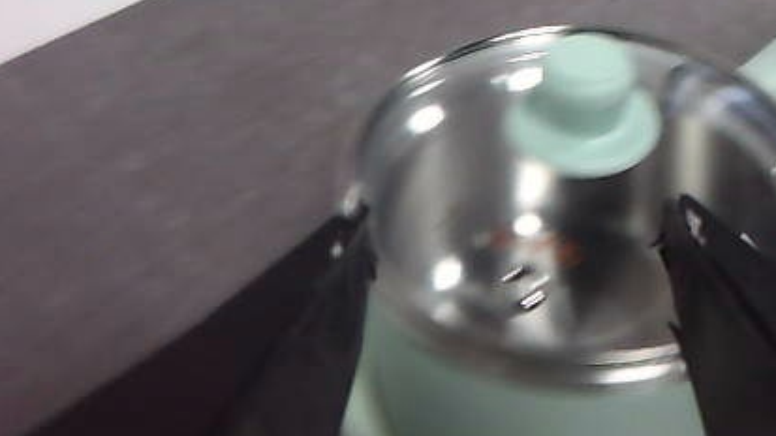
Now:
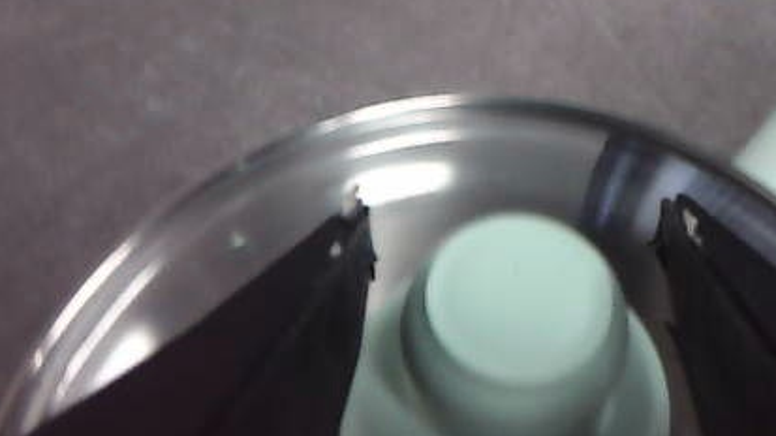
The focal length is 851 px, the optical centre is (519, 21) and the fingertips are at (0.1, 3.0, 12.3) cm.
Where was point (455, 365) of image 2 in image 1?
[560, 77]
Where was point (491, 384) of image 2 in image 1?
[576, 81]
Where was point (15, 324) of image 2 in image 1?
[273, 221]
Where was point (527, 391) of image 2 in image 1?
[591, 83]
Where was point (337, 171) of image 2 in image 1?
[497, 69]
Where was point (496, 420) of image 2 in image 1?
[578, 97]
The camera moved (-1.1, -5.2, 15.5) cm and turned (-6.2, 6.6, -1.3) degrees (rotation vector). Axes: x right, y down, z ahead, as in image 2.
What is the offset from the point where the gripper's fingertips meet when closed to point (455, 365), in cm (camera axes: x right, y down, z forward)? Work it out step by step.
Same point in image 1: (560, 77)
Lens distortion: small
Corrected for the turn = (560, 77) rotated by (6.2, -6.6, 1.3) degrees = (462, -15)
Shift in y = -15 - 365 = -380 px
Pixels from centre = -15 - 21 = -36 px
Depth = (focal length · move down - pixels from centre · move ahead) / shift = (851 · (-5.2) - (-36) · 15.5) / (-380) = (-4425.2 - (-558)) / (-380) = -3867.2 / (-380) = 10.2 cm
Right of the camera = (x - centre x) · depth / focal length = (455 - 519) · 10.2 / 851 = -0.8 cm
Down from the camera = (y - centre y) · depth / focal length = (365 - 21) · 10.2 / 851 = 4.1 cm
From the fingertips = (right, down, depth) - fingertips = (-0.8, 4.1, 10.2) - (0.1, 3.0, 12.3) = (-0.9, 1.1, -2.1) cm
Between the fingers? yes
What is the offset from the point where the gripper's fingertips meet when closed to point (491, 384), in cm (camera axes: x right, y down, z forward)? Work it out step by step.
Same point in image 1: (576, 81)
Lens distortion: small
Corrected for the turn = (576, 81) rotated by (6.2, -6.6, 1.3) degrees = (477, -11)
Shift in y = -11 - 384 = -395 px
Pixels from centre = -11 - 21 = -32 px
Depth = (focal length · move down - pixels from centre · move ahead) / shift = (851 · (-5.2) - (-32) · 15.5) / (-395) = (-4425.2 - (-496)) / (-395) = -3929.2 / (-395) = 9.9 cm
Right of the camera = (x - centre x) · depth / focal length = (491 - 519) · 9.9 / 851 = -0.3 cm
Down from the camera = (y - centre y) · depth / focal length = (384 - 21) · 9.9 / 851 = 4.2 cm
From the fingertips = (right, down, depth) - fingertips = (-0.3, 4.2, 9.9) - (0.1, 3.0, 12.3) = (-0.4, 1.2, -2.4) cm
Between the fingers? maybe
